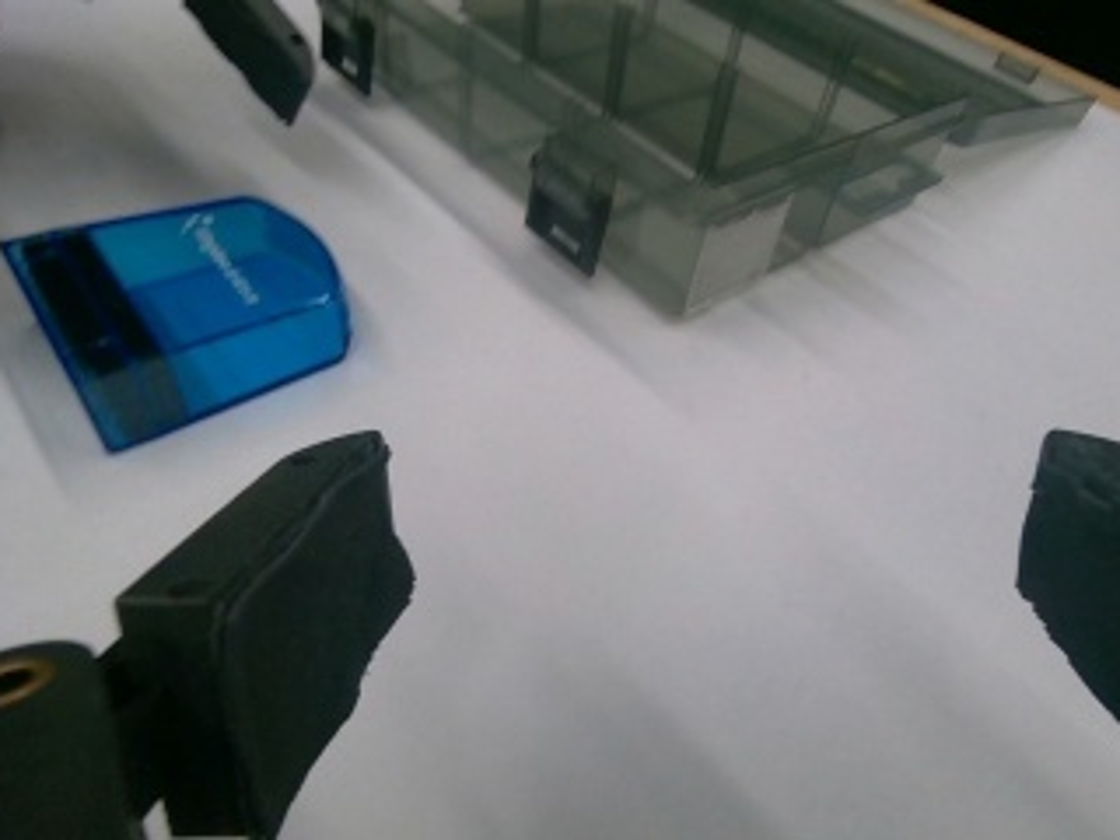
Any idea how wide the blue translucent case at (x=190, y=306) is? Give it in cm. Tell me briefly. The true width of the blue translucent case at (x=190, y=306) is 5.8 cm.
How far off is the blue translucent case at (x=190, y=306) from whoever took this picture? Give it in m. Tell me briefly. Looking through the camera, the blue translucent case at (x=190, y=306) is about 0.164 m away.
